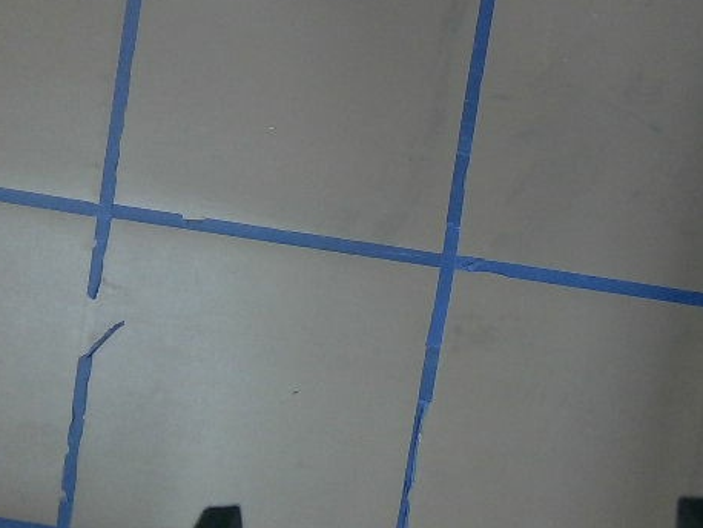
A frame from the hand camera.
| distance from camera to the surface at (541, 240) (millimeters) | 500 |
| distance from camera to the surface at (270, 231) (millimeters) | 513 |
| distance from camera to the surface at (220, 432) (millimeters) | 526 |
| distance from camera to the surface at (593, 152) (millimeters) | 493 |
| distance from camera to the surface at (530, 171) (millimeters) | 497 |
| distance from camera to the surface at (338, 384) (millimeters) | 517 |
